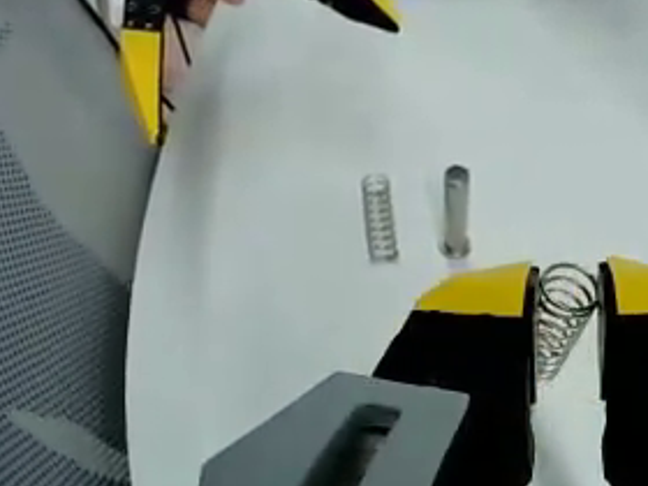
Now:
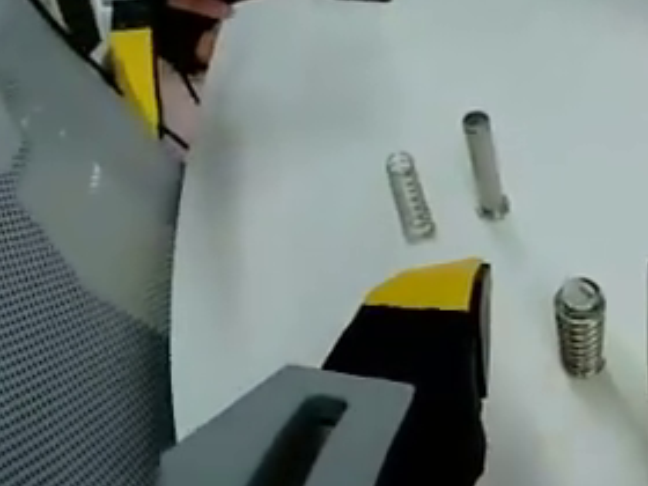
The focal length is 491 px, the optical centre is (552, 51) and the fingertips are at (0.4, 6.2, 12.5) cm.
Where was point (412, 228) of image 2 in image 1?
[376, 248]
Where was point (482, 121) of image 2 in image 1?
[462, 175]
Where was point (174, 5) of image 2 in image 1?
out of view
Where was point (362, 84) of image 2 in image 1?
[353, 90]
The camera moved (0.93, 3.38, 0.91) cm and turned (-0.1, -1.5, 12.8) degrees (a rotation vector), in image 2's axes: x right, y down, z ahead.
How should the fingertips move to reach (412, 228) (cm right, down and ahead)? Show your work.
Same point in image 1: (376, 248)
Lens distortion: too large to triangulate
Depth by eye ≈ 22.5 cm
Right of the camera ≈ -7.0 cm
Down from the camera ≈ 8.8 cm
From the fingertips = (right, down, depth) - fingertips = (-7.0, 8.8, 22.5) - (0.4, 6.2, 12.5) = (-7.4, 2.6, 10.0) cm
Between the fingers? no
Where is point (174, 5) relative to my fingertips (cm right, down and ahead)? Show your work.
Same point in image 1: out of view, so can't triangulate
Depth by eye ≈ 20.6 cm
Right of the camera ≈ -20.4 cm
Down from the camera ≈ -2.4 cm
From the fingertips = (right, down, depth) - fingertips = (-20.4, -2.4, 20.6) - (0.4, 6.2, 12.5) = (-20.8, -8.6, 8.1) cm
Between the fingers? no
